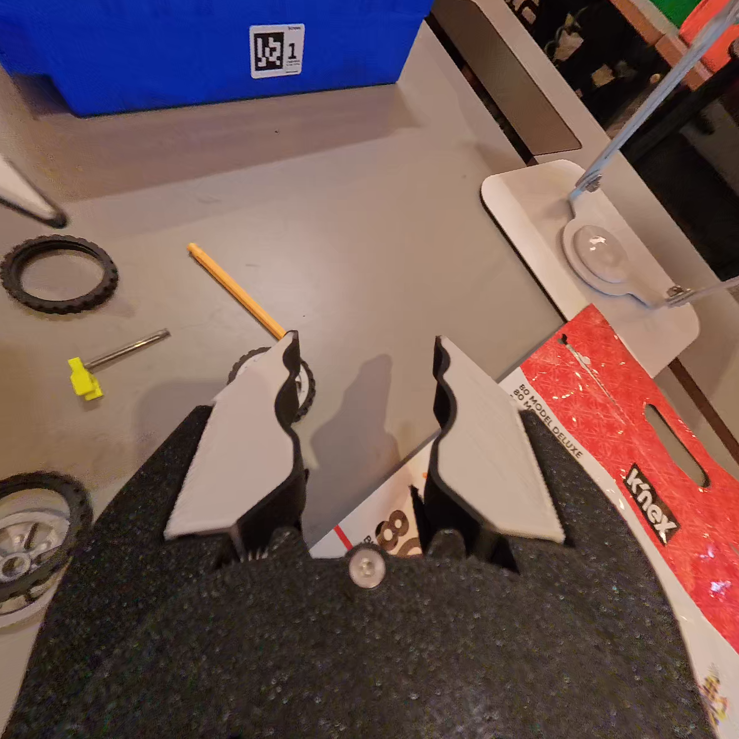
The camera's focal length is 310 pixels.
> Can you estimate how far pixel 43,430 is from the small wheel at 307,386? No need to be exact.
12 cm.
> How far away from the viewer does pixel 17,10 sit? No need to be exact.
14 cm.
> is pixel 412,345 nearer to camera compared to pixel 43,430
Nope.
